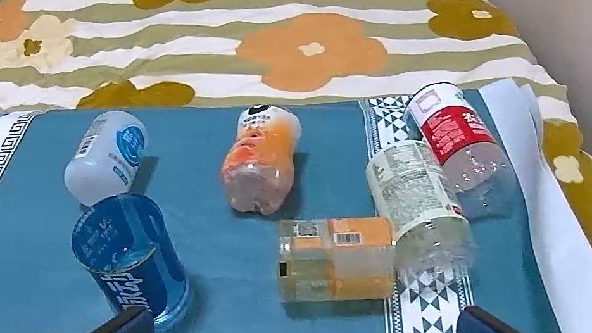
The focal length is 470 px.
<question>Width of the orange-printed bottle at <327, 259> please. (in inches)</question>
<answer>About 2.9 inches.</answer>
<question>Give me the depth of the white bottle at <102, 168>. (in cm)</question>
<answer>About 36.2 centimetres.</answer>
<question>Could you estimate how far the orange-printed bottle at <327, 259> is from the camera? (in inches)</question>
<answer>About 11.9 inches.</answer>
